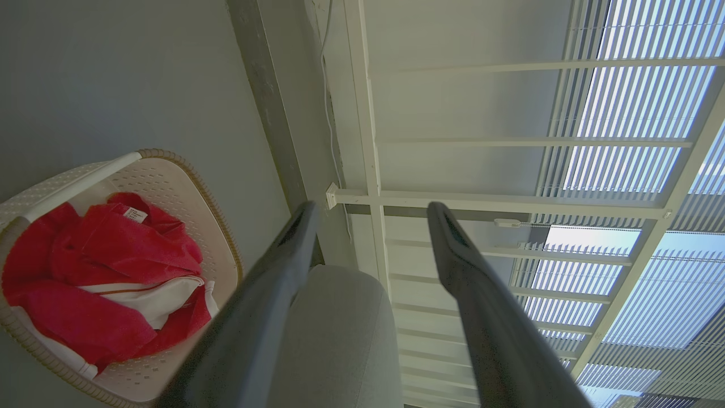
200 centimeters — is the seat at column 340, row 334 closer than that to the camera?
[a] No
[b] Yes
[b]
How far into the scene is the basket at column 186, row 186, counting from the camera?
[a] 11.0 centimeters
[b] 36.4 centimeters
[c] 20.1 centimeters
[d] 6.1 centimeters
[b]
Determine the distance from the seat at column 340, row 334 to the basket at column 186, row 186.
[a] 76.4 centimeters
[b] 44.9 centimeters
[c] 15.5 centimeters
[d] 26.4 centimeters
[b]
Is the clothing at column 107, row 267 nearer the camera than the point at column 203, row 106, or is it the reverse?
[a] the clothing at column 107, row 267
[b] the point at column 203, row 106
[a]
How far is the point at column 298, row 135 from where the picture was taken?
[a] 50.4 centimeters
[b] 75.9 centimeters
[b]
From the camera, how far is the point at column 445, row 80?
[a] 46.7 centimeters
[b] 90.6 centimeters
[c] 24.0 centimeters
[b]
